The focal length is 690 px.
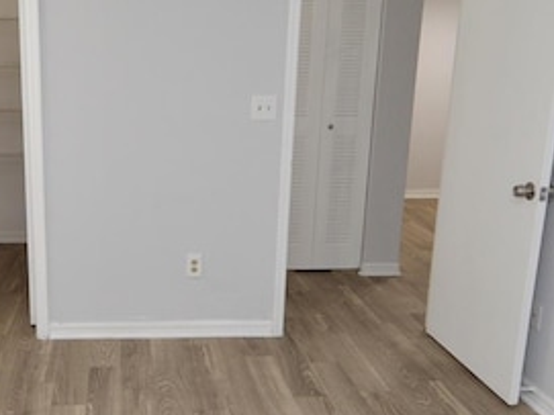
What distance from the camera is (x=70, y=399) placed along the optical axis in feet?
9.21

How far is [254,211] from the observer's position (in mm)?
3517

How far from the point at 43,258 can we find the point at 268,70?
56.2 inches

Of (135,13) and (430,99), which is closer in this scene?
(135,13)

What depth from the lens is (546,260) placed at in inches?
121

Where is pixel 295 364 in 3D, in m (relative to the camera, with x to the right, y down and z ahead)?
(0.07, 0.75, 3.35)

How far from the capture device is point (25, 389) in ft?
9.37

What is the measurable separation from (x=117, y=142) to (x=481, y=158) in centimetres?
163

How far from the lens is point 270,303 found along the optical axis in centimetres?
364

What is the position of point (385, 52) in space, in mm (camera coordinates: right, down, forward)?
(627, -949, 4532)

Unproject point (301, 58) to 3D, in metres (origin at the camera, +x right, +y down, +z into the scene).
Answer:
(0.13, -0.92, 4.46)

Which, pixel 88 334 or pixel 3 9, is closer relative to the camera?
pixel 88 334

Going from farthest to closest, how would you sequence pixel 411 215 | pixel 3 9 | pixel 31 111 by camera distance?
pixel 411 215 → pixel 3 9 → pixel 31 111

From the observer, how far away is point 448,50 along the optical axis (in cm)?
682

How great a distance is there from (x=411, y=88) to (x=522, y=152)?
173cm

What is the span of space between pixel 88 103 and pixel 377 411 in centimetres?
187

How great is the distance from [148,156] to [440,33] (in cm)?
423

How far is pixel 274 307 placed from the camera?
144 inches

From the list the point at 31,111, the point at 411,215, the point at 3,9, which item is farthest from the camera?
the point at 411,215

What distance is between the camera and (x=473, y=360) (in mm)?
3367

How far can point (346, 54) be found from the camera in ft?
14.8

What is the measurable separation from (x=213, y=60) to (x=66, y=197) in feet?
3.16
